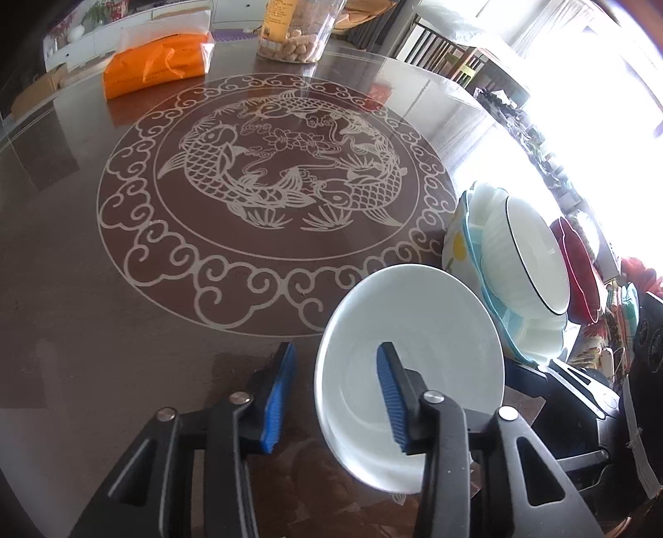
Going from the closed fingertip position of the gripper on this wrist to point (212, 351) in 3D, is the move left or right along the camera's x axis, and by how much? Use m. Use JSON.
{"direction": "left", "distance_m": 0.069}

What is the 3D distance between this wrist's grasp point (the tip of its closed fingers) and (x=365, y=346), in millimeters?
19

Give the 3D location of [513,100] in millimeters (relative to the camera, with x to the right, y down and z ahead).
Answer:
(1015, -1050, 883)

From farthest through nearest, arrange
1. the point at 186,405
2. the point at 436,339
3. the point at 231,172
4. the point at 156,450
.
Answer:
the point at 231,172, the point at 436,339, the point at 186,405, the point at 156,450

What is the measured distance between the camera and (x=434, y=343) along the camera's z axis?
0.480 feet

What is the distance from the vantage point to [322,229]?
18.0 cm

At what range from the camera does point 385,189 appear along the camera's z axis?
218 mm

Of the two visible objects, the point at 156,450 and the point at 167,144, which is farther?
the point at 167,144

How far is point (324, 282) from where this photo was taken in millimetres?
167

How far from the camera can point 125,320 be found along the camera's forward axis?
11.5cm

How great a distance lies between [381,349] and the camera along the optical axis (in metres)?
0.108

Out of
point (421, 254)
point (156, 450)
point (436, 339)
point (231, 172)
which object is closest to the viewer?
point (156, 450)

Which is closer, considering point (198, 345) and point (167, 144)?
point (198, 345)

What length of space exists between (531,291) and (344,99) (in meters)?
0.300

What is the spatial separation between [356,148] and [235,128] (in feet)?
0.392

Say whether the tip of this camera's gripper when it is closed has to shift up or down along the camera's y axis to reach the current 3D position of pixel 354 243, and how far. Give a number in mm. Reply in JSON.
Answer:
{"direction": "up", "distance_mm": 65}

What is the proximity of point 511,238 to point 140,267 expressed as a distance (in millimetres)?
251

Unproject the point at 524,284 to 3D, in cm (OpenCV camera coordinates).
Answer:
(13.4, 0.0, 14.5)

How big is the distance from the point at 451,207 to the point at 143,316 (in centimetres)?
28.9

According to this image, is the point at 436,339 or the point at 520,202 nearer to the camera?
the point at 436,339

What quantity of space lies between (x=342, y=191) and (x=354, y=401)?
157mm

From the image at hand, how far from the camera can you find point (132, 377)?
0.106 metres

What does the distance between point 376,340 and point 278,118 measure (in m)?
0.224

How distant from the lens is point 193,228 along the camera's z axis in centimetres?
14.9

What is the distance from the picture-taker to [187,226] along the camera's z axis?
0.486 ft

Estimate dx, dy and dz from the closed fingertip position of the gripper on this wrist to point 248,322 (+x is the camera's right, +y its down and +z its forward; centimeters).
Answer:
(-5.1, -1.3, 1.2)

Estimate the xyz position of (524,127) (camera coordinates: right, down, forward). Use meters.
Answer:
(0.837, -0.697, 0.726)
